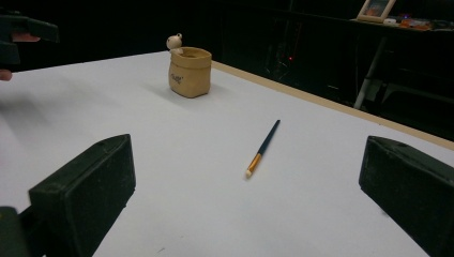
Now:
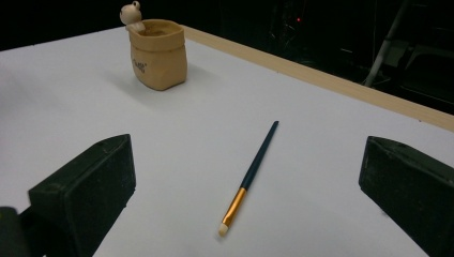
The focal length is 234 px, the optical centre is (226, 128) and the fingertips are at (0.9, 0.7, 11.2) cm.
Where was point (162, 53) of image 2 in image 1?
[195, 69]
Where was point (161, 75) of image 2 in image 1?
[193, 86]
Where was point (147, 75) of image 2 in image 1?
[182, 85]
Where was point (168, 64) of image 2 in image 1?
[199, 78]
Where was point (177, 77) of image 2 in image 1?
[203, 89]
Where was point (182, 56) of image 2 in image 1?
[208, 73]
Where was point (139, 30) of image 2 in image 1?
[180, 53]
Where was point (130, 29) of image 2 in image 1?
[173, 52]
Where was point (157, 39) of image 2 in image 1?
[193, 59]
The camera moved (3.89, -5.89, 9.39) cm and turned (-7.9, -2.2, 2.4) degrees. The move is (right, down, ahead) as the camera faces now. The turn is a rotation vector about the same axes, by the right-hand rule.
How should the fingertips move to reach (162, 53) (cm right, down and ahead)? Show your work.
In image 1: (195, 69)
Lens distortion: small
Corrected for the turn = (195, 69) rotated by (7.9, 2.2, -2.4) degrees = (200, 35)
Disparity in x = 200 - 162 = 38 px
Pixels from centre = 200 - 226 = -26 px
Depth = (focal length * move right - pixels from centre * move ahead) / disparity = (234 * 3.89 - (-26) * 9.39) / 38 = (910.26 - (-244.14)) / 38 = 1154.4 / 38 = 30.4 cm
Right of the camera = (x - centre x) * depth / focal length = (162 - 226) * 30.4 / 234 = -8.3 cm
Down from the camera = (y - centre y) * depth / focal length = (53 - 128) * 30.4 / 234 = -9.7 cm
Offset = (right, down, depth) - fingertips = (-8.3, -9.7, 30.4) - (0.9, 0.7, 11.2) = (-9.2, -10.4, 19.2) cm
Would closing now pinch that exact spot? no
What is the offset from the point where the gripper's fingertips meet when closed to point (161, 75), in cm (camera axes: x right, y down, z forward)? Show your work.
In image 1: (193, 86)
Lens distortion: small
Corrected for the turn = (193, 86) rotated by (7.9, 2.2, -2.4) degrees = (199, 53)
Disparity in x = 199 - 161 = 38 px
Pixels from centre = 199 - 226 = -27 px
Depth = (focal length * move right - pixels from centre * move ahead) / disparity = (234 * 3.89 - (-27) * 9.39) / 38 = (910.26 - (-253.53)) / 38 = 1163.79 / 38 = 30.6 cm
Right of the camera = (x - centre x) * depth / focal length = (161 - 226) * 30.6 / 234 = -8.5 cm
Down from the camera = (y - centre y) * depth / focal length = (75 - 128) * 30.6 / 234 = -6.9 cm
Offset = (right, down, depth) - fingertips = (-8.5, -6.9, 30.6) - (0.9, 0.7, 11.2) = (-9.4, -7.6, 19.4) cm
Would closing now pinch that exact spot? no
